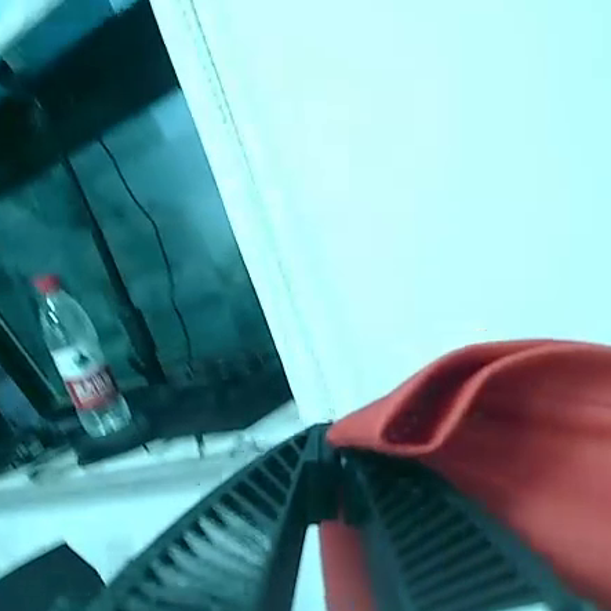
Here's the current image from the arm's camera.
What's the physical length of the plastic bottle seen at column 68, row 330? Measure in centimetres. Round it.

Approx. 24 cm

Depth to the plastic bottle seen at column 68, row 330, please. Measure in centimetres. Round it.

Approx. 89 cm

